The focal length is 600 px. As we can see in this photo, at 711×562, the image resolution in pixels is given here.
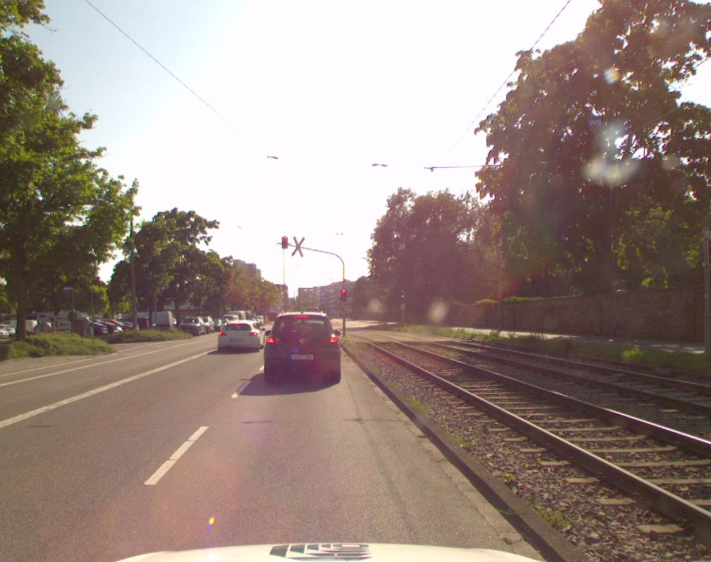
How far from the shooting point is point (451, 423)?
8.46 metres

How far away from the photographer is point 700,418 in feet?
29.7

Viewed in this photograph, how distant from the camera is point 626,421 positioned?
28.0 ft

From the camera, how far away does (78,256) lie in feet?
91.8

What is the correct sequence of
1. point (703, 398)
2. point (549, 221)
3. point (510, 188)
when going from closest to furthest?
point (703, 398) → point (549, 221) → point (510, 188)

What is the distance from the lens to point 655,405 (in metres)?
10.4

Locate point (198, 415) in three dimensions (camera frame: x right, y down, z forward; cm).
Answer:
(-243, 203, 898)

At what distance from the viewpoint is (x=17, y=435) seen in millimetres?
7417

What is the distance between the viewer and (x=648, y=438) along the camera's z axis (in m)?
7.68

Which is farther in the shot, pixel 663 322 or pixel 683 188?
pixel 683 188

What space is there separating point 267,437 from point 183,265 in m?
55.3

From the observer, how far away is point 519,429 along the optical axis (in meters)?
8.23

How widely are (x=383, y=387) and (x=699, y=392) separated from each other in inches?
233

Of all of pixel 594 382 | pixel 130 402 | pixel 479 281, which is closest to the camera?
pixel 130 402

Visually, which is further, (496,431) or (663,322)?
(663,322)

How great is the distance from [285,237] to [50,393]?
25.6m

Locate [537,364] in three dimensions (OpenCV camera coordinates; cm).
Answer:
(539, 250, 1858)

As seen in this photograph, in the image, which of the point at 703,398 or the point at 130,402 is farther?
the point at 703,398

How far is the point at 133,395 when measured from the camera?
1130 centimetres

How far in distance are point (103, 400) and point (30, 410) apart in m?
1.47

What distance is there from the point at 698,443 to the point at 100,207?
3139 cm

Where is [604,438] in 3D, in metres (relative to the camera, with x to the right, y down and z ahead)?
(3.05, 1.95, 7.69)

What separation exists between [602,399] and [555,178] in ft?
61.5
